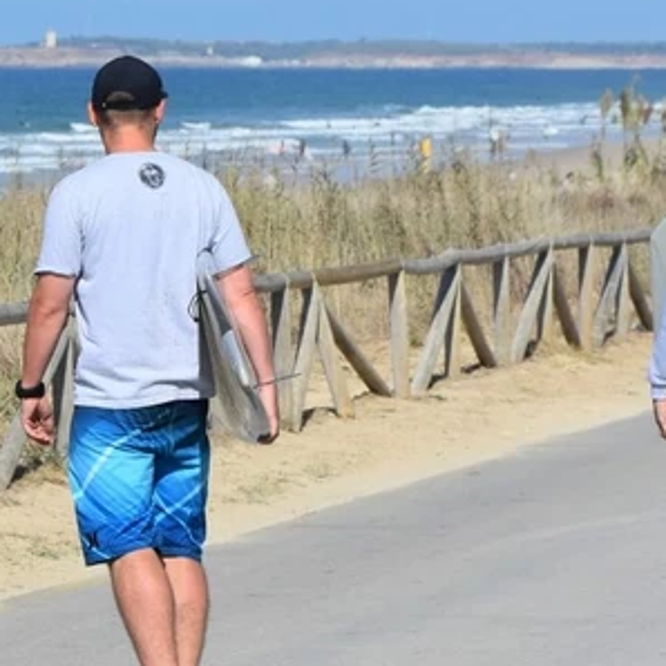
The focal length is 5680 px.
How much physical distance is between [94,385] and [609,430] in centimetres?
1993

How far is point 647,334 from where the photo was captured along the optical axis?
47009 mm

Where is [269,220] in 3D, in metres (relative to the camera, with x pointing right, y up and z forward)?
(-0.49, 0.87, 43.95)

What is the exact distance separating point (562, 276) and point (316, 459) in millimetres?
14290

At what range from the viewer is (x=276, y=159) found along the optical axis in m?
49.9

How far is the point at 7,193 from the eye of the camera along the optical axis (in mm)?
42290

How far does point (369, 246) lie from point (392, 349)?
31.5 ft

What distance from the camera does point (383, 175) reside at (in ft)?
176

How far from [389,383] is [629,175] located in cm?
2694

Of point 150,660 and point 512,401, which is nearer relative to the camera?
point 150,660

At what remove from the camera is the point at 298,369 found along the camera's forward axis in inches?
1327

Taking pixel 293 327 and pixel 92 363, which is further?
pixel 293 327

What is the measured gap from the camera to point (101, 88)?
49.2 feet

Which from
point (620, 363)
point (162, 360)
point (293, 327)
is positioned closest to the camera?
point (162, 360)

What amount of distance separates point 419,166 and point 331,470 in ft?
64.0

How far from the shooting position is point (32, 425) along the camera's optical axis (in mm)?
15215

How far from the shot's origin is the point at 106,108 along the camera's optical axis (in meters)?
15.0

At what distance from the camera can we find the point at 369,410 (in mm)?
35654

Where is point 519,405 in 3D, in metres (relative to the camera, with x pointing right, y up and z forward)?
(1.24, -0.48, 37.62)

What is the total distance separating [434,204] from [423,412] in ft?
44.6

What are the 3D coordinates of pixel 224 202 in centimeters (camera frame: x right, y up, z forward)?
(-29, 35, 1520)

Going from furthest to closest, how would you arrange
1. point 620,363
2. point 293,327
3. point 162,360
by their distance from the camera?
1. point 620,363
2. point 293,327
3. point 162,360
